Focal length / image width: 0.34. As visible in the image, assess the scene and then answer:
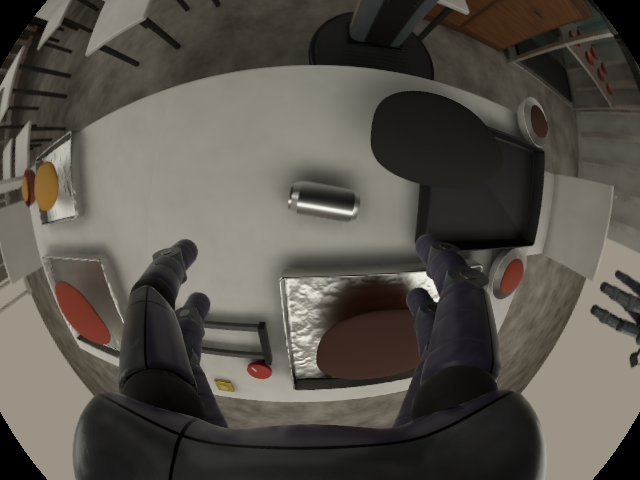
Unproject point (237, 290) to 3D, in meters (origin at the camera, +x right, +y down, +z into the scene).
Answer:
(-0.186, 0.114, 0.462)

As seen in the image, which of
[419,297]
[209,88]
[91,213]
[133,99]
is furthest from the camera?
[133,99]

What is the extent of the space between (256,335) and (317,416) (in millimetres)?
2119

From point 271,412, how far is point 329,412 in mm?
613

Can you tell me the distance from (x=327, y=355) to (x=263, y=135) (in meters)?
0.468

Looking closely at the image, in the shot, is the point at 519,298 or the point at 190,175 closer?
the point at 190,175

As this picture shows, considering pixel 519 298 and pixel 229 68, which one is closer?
pixel 229 68

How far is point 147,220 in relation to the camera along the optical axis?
1.311 feet

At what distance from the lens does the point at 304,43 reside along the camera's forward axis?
861mm

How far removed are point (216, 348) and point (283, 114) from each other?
589 millimetres

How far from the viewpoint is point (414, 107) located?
285mm

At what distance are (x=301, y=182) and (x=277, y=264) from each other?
0.595ft

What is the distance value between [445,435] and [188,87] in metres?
0.545

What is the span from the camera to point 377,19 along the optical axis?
1.586 feet

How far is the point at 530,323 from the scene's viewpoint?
5.523ft

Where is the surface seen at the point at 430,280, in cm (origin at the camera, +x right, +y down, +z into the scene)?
(26.6, 9.7, 47.5)

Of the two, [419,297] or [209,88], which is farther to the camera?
[209,88]

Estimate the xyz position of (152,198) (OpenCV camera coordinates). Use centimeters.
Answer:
(-37.7, -9.3, 38.6)

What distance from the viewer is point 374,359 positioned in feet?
1.431

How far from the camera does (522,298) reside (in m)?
1.514

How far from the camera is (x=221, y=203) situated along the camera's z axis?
0.402m

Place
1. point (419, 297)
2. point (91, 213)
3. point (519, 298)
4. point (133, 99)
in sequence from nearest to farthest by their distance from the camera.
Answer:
point (419, 297) < point (91, 213) < point (133, 99) < point (519, 298)

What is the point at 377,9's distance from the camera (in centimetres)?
42.4
